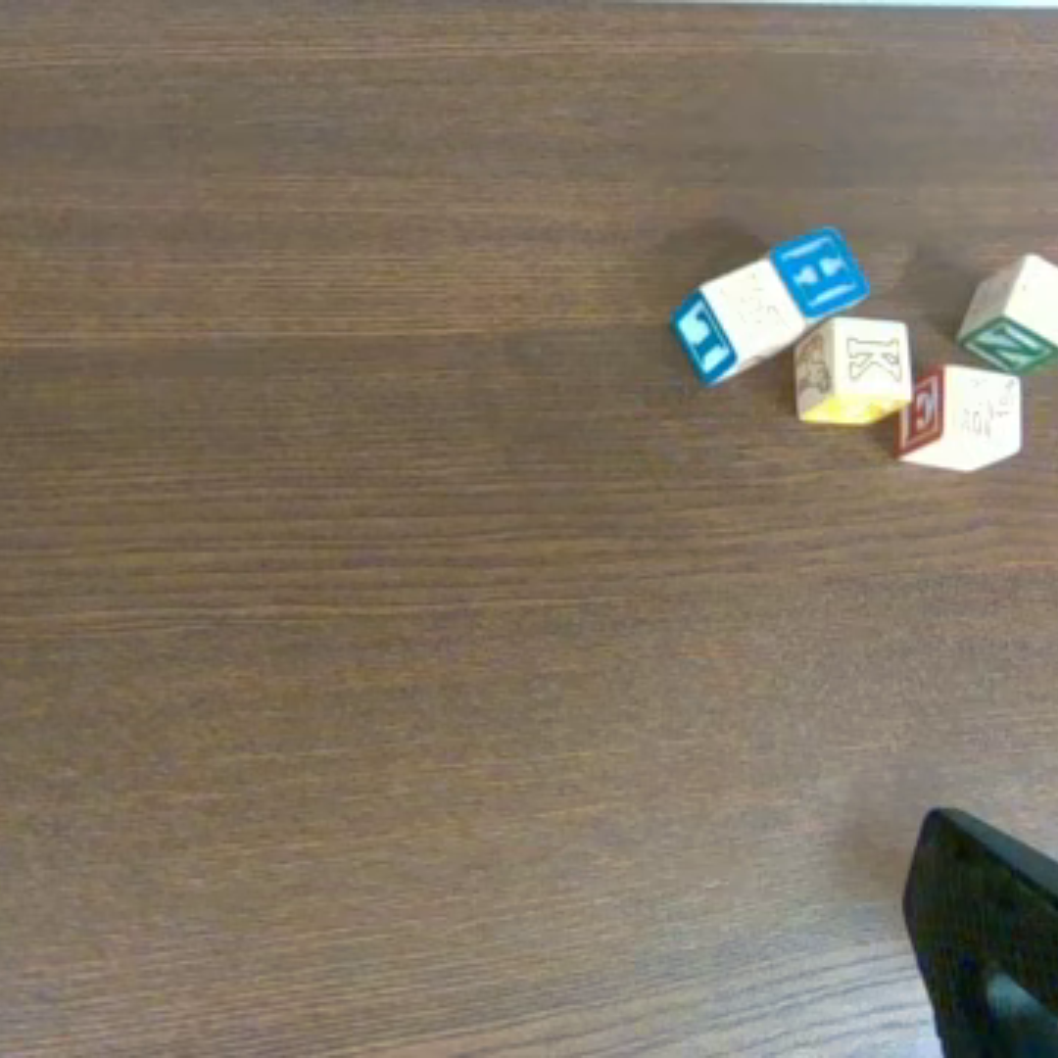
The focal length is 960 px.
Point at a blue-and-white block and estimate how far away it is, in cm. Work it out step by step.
Position in the image: (736, 321)
Opposite edges: (684, 348), (786, 294)
Apparent size = √((786 - 684)² + (348 - 294)²) = 115 px
True size ≈ 4.0 cm
Depth = focal length × true size / apparent size = 960 × 4.0 / 115 = 33.4 cm
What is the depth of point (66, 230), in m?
0.351
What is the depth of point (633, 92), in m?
0.396
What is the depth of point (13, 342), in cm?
34.0
